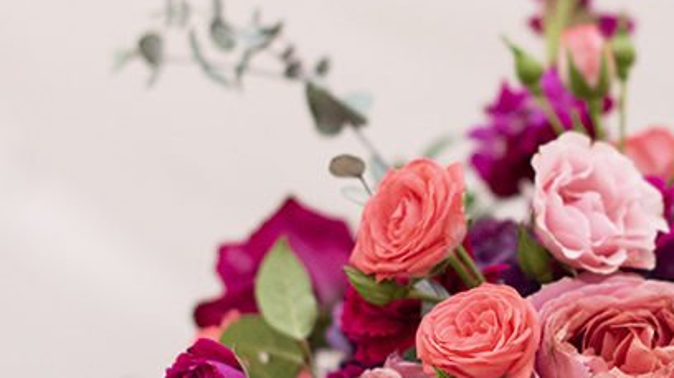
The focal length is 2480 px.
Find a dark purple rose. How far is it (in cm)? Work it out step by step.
Pixel: (301, 238)
Edges: (194, 312), (349, 226)
Apparent size = √((349 - 194)² + (312 - 226)²) = 177 px
Physical size ≈ 6.3 cm
Depth = focal length · physical size / apparent size = 2480 · 6.3 / 177 = 88.3 cm
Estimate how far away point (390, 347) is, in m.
0.76
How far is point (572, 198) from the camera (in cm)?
74.6
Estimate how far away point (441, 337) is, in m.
0.69
